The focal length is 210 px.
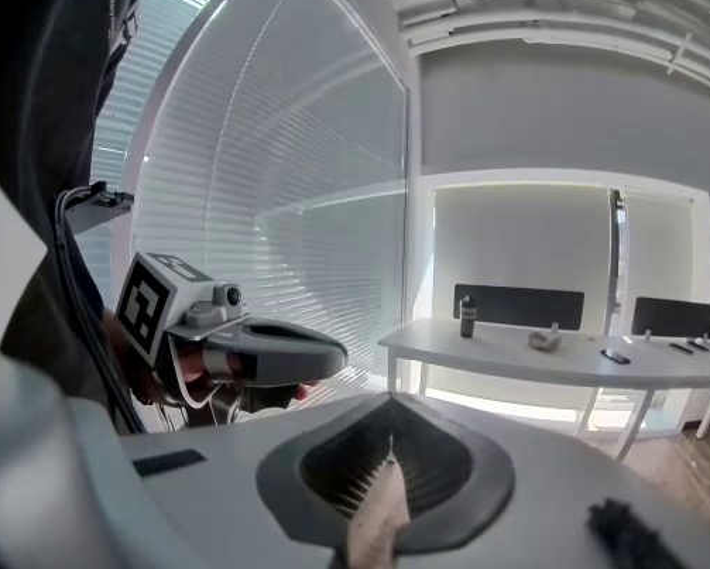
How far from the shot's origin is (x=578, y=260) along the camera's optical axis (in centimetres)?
94.6

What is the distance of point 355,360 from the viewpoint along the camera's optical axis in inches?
37.58

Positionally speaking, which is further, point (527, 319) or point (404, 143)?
point (404, 143)

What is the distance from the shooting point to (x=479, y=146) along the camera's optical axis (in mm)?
1187

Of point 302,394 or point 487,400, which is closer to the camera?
point 302,394

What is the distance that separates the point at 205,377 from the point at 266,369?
0.194 ft

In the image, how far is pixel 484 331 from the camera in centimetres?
106.9

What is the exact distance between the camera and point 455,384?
1.460 meters

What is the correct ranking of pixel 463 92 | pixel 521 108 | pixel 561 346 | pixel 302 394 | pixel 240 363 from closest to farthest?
pixel 240 363
pixel 302 394
pixel 561 346
pixel 521 108
pixel 463 92

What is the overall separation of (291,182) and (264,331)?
0.607 meters

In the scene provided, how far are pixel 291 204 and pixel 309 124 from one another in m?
0.321

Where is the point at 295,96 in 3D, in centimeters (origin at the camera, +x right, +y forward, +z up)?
(-23.5, 61.6, 65.4)

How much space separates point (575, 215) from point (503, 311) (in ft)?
2.874

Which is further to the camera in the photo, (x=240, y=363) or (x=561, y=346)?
(x=561, y=346)

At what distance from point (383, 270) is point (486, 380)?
1.169 meters

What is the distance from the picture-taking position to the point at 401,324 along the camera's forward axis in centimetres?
128.9

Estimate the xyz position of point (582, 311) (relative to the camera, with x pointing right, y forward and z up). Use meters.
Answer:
(1.296, 0.807, -0.157)

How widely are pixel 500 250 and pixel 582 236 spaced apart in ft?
1.978

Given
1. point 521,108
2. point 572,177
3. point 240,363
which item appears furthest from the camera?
point 521,108

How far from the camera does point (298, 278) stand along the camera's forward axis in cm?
71.9

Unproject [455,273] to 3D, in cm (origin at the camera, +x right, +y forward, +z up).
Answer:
(73.3, 145.1, 8.6)

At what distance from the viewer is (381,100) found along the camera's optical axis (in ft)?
3.275

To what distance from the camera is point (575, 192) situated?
92.6 cm
